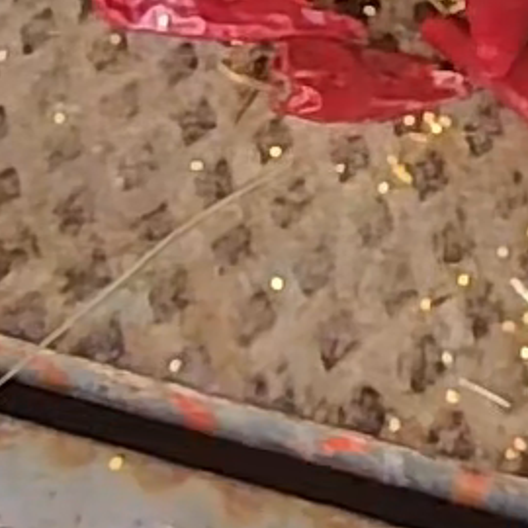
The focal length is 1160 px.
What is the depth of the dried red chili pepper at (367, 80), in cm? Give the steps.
Edges: (273, 76), (464, 89)
True span ≈ 6.2 cm
Span in the image = √((464 - 273)² + (89 - 76)²) = 191 px
Distance from the camera = focal length × true span / span in the image = 1160 × 6.2 / 191 = 37.7 cm
